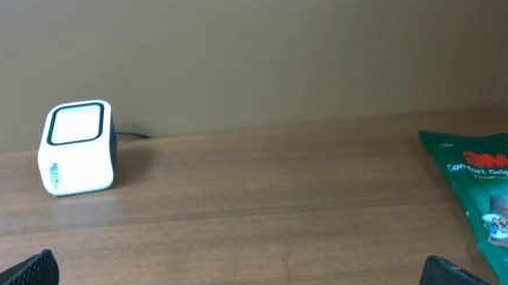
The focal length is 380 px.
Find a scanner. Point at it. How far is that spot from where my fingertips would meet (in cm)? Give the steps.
Where the fingertips would meet: pixel (238, 273), depth ≈ 9.5 cm
Scanner: pixel (79, 147), depth ≈ 48.2 cm
Ahead = object depth - fingertip depth = 48.2 - 9.5 = 38.7 cm
Right of the fingertips ≈ -20.6 cm
Down from the fingertips ≈ -2.1 cm
Straight-line distance = sqrt(ahead^2 + right^2 + down^2) = sqrt(38.7^2 + (-20.6)^2 + (-2.1)^2) = 43.9 cm
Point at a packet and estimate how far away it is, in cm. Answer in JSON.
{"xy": [506, 203], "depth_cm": 39.8}
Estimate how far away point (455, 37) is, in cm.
60.8
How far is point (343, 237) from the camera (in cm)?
38.5
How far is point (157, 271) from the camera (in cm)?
36.0
